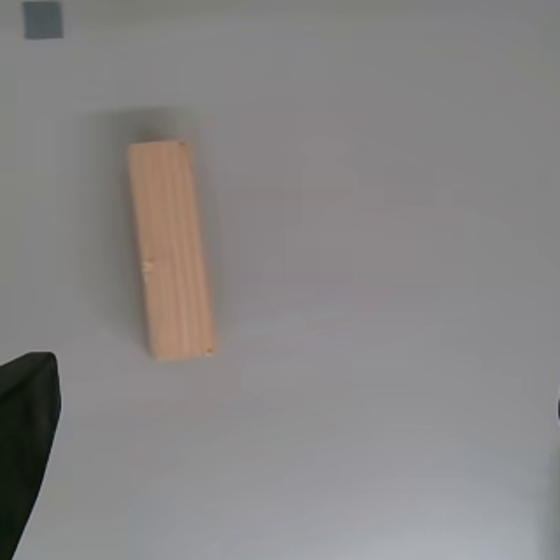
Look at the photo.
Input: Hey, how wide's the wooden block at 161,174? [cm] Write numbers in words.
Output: Three centimetres.
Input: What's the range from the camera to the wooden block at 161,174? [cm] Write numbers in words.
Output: Thirty-nine centimetres.
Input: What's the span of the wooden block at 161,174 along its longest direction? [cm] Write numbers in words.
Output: Twelve centimetres.
